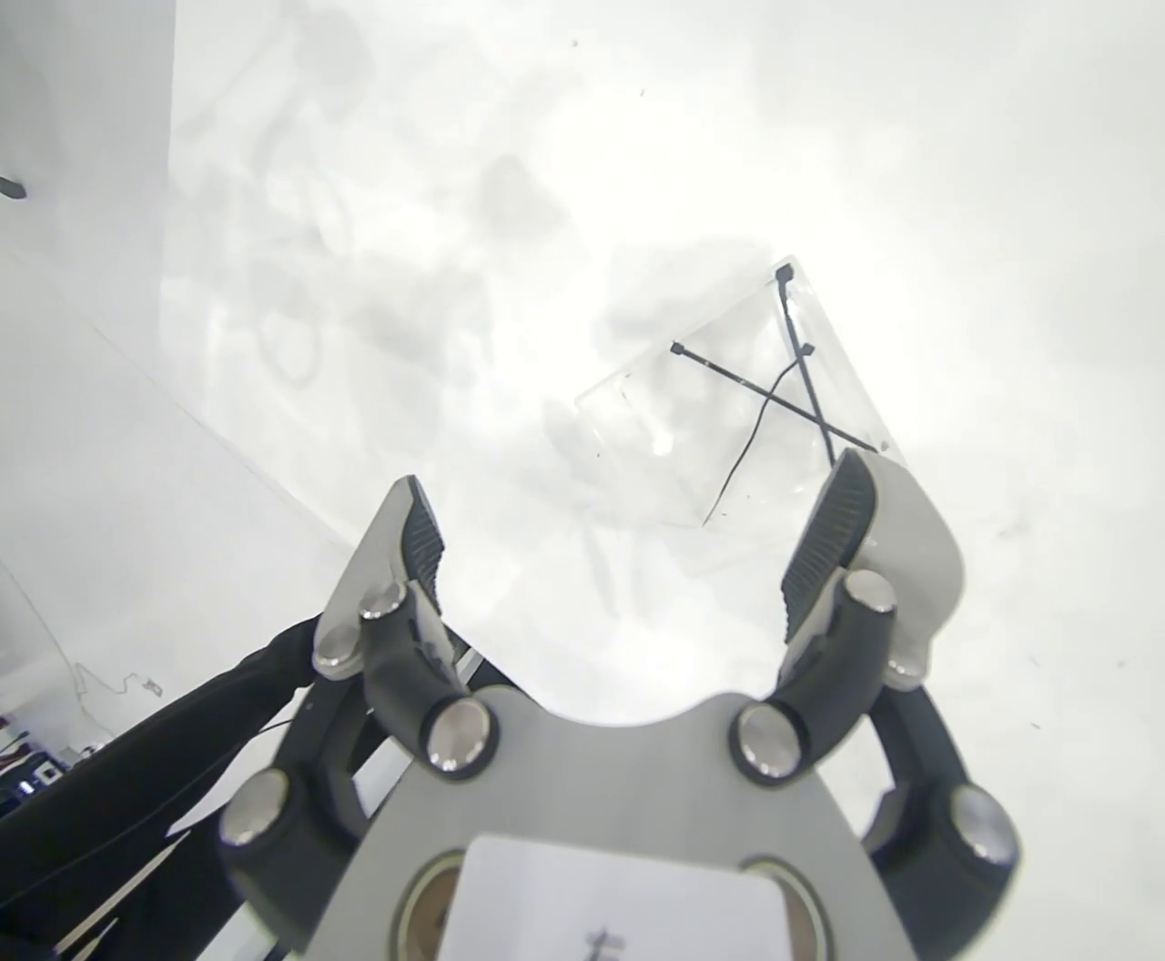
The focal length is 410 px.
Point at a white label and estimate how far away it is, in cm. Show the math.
Location: (528, 899)
Opposite edges: (454, 898), (783, 898)
Size in pixels = 783 - 454 = 329 px
Actual size ≈ 3.7 cm
Depth = focal length · actual size / size in pixels = 410 · 3.7 / 329 = 4.6 cm
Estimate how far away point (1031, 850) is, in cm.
20.6
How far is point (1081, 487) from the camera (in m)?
0.152
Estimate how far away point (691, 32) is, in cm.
14.7
